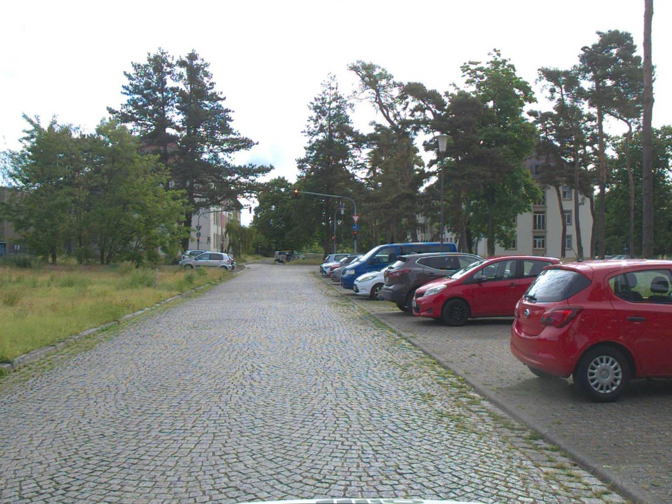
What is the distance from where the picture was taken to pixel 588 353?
7.42m

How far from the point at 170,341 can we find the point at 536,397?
679 cm

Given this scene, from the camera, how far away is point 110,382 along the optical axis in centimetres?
794

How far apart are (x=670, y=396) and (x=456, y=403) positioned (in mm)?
2392

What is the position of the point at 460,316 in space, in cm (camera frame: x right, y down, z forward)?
(274, 136, 1504)

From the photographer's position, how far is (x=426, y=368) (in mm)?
9676

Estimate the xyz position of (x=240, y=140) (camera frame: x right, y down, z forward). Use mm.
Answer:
(-10336, -11557, 73316)

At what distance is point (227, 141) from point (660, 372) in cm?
6404

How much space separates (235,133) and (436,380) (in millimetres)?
66356

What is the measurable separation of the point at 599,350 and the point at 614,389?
436 mm

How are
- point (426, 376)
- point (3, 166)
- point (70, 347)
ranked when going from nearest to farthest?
point (426, 376)
point (70, 347)
point (3, 166)

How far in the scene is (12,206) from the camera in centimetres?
4554

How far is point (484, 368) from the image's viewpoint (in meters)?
9.52

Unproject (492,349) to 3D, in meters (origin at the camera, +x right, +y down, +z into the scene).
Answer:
(2.61, 1.55, 11.33)

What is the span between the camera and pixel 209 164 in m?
72.4

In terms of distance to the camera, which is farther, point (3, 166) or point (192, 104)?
point (192, 104)

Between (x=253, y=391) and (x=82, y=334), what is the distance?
6.35 metres

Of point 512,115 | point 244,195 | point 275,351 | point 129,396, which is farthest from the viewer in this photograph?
point 244,195

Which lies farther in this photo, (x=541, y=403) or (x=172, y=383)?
(x=172, y=383)

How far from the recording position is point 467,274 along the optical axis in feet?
49.7

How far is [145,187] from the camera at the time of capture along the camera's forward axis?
45.1 m

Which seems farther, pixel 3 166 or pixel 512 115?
pixel 512 115

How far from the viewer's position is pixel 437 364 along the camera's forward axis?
393 inches
